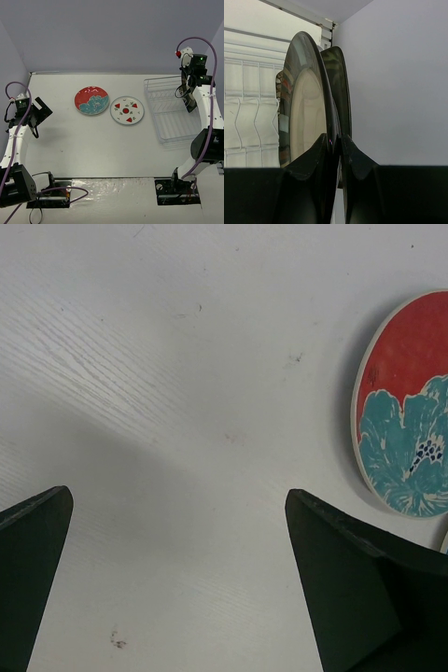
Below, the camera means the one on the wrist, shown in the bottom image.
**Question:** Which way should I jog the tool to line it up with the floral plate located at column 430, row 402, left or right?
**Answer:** right

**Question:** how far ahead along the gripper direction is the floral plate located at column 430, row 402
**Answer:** approximately 18.4 centimeters

